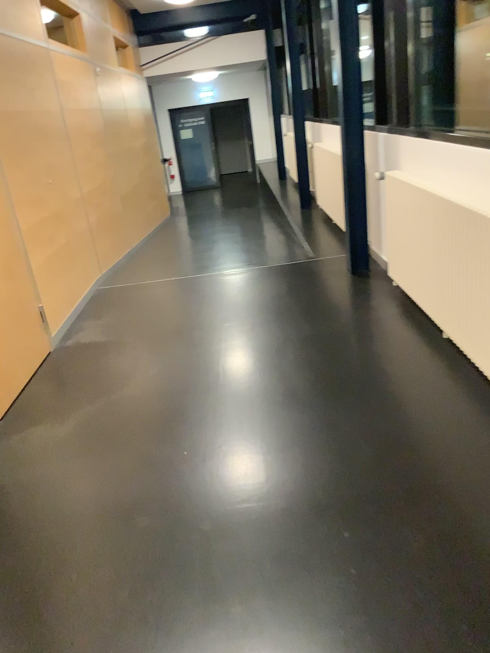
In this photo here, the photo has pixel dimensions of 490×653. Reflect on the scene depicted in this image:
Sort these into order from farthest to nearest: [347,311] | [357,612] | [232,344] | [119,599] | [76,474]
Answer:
[347,311], [232,344], [76,474], [119,599], [357,612]

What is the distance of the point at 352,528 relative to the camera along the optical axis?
1858mm

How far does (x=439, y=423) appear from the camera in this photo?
2.35 meters

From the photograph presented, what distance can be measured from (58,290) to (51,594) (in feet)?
8.87

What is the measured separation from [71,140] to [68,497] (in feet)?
12.1

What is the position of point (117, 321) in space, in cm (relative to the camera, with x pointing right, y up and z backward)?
(-95, -2, -408)

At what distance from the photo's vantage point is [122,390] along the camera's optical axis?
304 cm

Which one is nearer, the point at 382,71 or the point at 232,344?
the point at 232,344

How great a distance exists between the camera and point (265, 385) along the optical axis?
288cm

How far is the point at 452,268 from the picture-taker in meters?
2.71

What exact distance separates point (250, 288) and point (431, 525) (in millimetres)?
2809

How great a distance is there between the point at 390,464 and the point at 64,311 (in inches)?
113

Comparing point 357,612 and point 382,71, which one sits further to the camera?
point 382,71

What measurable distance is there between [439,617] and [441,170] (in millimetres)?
2243

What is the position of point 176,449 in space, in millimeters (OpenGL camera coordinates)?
(-306, -586, -2451)

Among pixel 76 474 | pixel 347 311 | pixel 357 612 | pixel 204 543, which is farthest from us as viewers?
pixel 347 311

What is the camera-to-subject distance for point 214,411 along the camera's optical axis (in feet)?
8.90

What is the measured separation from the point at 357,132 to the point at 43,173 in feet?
7.74

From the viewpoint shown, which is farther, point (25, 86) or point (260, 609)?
point (25, 86)

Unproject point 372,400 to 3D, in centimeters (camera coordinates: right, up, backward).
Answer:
(62, -39, -260)

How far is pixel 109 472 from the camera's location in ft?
7.71

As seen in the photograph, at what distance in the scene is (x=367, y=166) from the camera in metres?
4.28

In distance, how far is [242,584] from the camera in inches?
66.7
